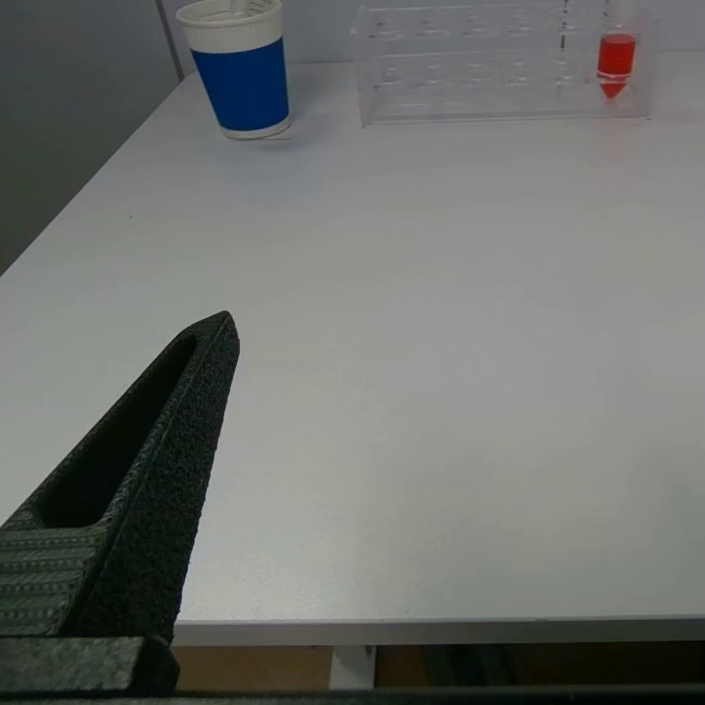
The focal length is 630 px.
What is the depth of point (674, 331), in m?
0.313
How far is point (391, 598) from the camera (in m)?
0.218
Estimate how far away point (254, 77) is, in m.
0.485
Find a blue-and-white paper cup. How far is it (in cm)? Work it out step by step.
Location: (235, 37)
Opposite edges: (199, 71), (284, 65)
Apparent size = sqrt((284 - 199)^2 + (71 - 65)^2) = 85 px
True size: about 6.5 cm
Depth = focal length * true size / apparent size = 630 * 6.5 / 85 = 48.2 cm
